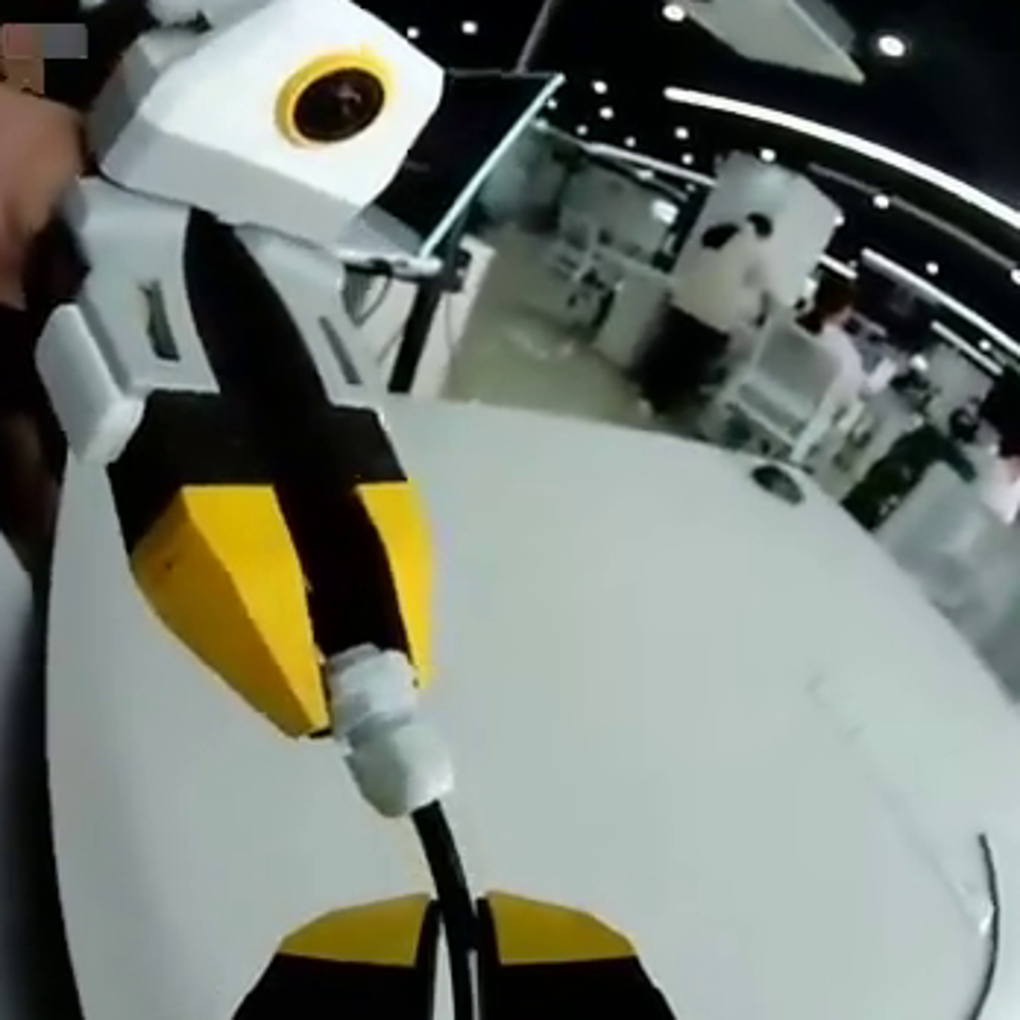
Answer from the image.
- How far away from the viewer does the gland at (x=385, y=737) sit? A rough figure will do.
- 11 cm.
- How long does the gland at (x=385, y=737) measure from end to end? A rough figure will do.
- 3 cm.
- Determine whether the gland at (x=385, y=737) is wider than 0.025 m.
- Nope.
